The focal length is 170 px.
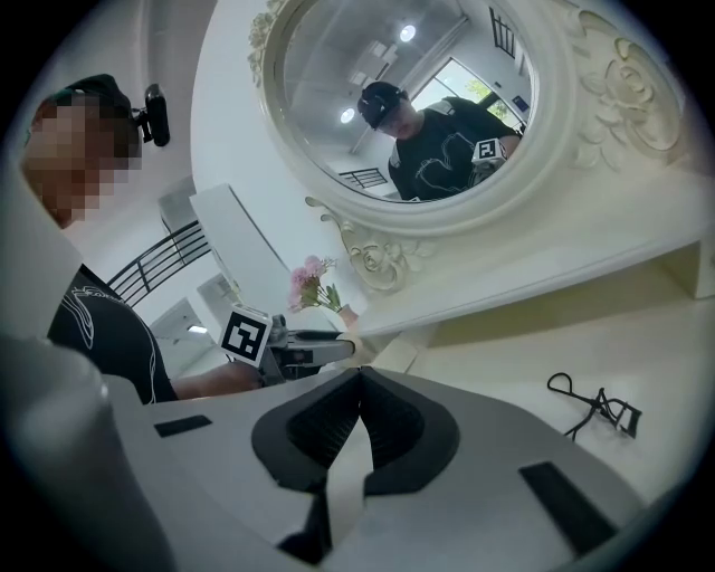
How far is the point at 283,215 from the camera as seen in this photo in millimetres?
592

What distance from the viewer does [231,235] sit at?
774 mm

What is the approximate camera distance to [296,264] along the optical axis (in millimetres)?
757

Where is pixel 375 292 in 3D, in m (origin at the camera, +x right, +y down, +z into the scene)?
(0.049, 0.019, 0.442)

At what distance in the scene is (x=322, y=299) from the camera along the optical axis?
474 mm

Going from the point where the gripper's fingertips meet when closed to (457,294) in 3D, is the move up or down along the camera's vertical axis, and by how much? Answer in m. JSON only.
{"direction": "up", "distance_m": 0.041}

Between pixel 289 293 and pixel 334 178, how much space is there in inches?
12.19

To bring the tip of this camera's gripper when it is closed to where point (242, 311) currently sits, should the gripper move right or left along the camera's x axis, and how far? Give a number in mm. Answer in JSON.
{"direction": "left", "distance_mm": 141}

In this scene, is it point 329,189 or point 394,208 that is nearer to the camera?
point 394,208

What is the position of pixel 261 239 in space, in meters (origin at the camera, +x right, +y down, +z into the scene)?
(-0.528, -0.251, 0.848)

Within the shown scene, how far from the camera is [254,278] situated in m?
0.777

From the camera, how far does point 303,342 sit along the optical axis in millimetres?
240

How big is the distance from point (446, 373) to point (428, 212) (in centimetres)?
24.2

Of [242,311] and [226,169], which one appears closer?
[242,311]

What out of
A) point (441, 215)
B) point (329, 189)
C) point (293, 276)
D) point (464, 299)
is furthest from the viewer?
point (293, 276)

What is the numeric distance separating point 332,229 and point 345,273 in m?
0.131

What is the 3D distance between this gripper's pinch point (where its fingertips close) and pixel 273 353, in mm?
150

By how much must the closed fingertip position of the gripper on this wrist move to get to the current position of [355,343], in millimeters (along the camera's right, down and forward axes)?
(4, 43, 161)

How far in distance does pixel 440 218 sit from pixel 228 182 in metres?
1.241

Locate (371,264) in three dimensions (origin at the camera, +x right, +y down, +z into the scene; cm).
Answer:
(3.1, -4.5, 36.5)

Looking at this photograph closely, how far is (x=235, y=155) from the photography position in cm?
60.1

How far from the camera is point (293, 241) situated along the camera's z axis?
649 millimetres

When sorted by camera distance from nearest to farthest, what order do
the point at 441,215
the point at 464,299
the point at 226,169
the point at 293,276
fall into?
the point at 464,299 → the point at 441,215 → the point at 293,276 → the point at 226,169

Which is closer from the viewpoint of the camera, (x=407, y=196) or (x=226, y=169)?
(x=407, y=196)

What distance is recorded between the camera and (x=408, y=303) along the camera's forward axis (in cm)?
29.5

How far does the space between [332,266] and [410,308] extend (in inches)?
10.80

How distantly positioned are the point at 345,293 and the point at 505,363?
1.358ft
